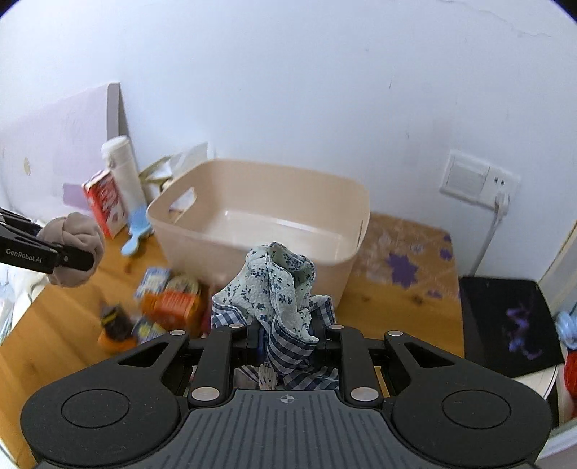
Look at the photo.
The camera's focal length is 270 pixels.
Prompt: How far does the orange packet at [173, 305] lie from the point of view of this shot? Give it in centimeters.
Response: Its depth is about 30.8 centimeters.

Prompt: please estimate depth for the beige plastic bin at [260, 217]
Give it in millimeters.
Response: 509 millimeters or so.

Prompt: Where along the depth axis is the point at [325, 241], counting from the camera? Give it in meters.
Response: It's 0.467 meters away.

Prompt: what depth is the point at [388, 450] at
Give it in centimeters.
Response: Roughly 3.8 centimeters.

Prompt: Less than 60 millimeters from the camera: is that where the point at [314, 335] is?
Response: nope

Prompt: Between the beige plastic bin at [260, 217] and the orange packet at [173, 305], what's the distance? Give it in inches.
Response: That's roughly 10.1 inches.

